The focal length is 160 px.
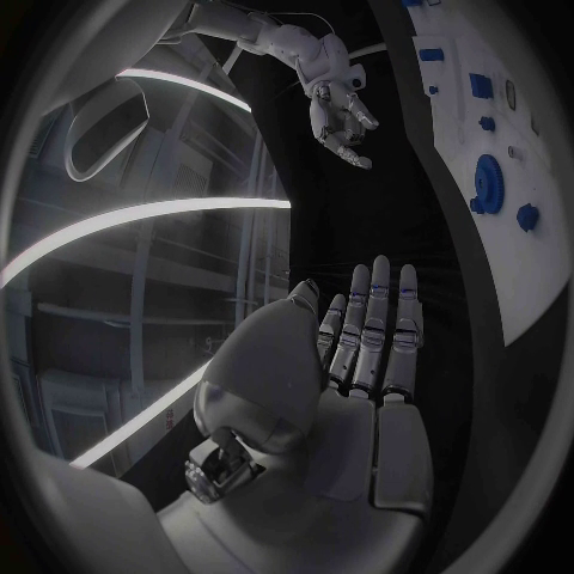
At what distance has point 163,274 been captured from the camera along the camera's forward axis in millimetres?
1638

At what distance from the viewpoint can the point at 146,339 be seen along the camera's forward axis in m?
1.581

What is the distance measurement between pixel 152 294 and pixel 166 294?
194 millimetres

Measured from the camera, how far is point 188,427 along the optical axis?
25.24 inches

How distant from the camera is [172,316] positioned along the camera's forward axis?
1829 millimetres

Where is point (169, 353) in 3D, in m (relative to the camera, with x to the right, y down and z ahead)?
(-1.669, 0.726, 1.847)

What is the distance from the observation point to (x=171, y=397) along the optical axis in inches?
43.05

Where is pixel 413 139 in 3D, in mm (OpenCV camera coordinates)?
(361, -348, 322)

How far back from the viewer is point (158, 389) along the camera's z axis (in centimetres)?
166.9

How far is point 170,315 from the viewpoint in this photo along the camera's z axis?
1.804m

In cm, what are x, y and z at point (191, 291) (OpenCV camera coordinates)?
(-137.2, 3.7, 206.9)

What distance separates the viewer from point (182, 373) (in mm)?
1991

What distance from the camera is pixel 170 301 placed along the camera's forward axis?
1807 millimetres
